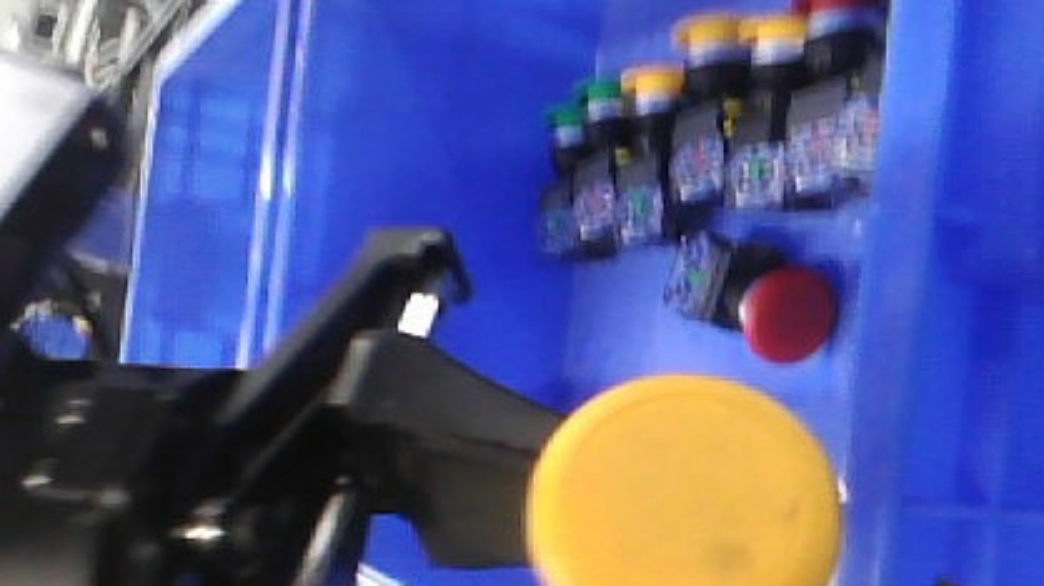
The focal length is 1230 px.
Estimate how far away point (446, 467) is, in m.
0.211
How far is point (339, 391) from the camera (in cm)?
21.1
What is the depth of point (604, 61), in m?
0.649
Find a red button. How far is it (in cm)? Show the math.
Position in the image: (789, 306)
Edges: (747, 335), (832, 293)
Apparent size = sqrt((832 - 747)^2 + (335 - 293)^2) = 95 px
Actual size ≈ 3.6 cm
Distance = focal length * actual size / apparent size = 1230 * 3.6 / 95 = 46.6 cm
